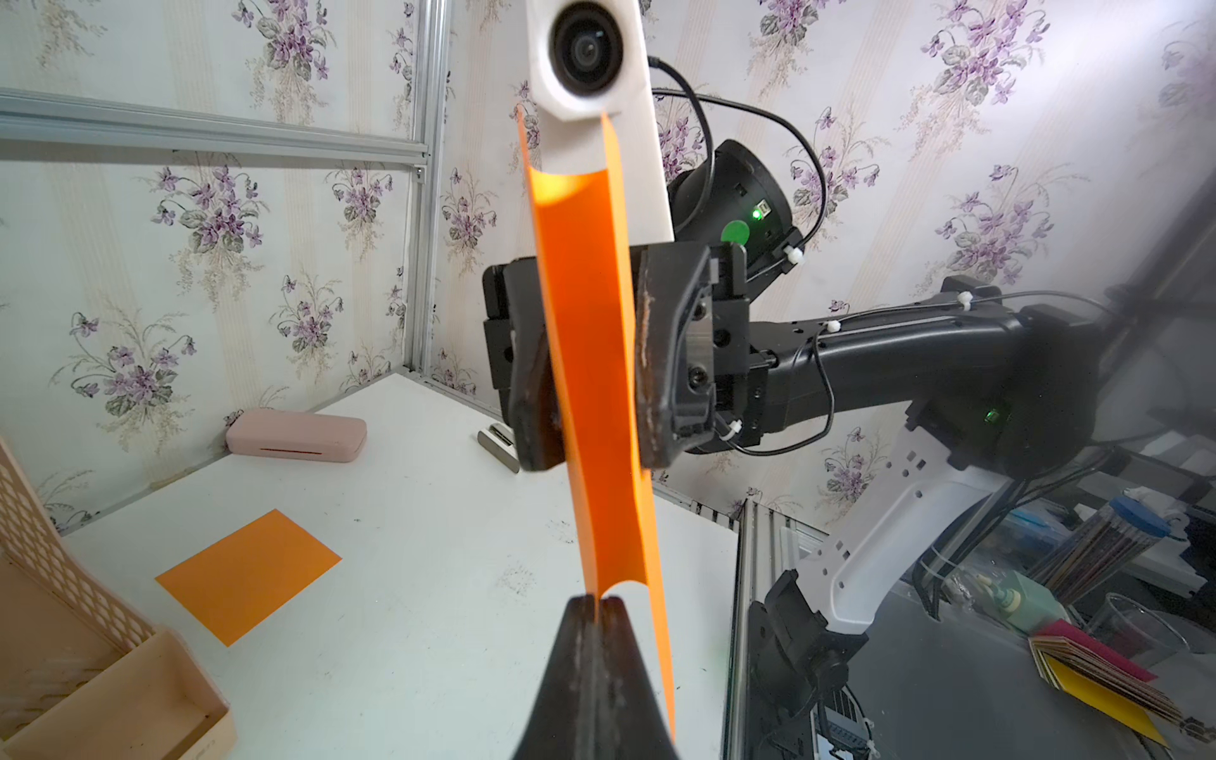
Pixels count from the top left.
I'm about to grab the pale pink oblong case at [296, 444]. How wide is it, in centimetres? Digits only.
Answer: 7.1
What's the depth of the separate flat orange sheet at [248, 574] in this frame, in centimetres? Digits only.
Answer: 46.3
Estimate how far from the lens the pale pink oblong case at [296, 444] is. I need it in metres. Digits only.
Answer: 0.604
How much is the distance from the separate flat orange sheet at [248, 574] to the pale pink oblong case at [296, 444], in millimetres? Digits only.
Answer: 186
